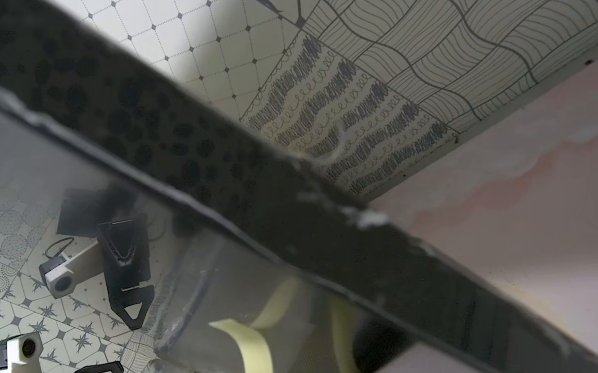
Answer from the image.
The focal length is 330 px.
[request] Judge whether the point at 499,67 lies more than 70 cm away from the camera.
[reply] No.
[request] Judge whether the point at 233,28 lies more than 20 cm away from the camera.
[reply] Yes.
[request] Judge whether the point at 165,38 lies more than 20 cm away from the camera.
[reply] Yes.
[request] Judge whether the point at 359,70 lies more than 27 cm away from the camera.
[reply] Yes.
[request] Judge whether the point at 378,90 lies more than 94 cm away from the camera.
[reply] No.
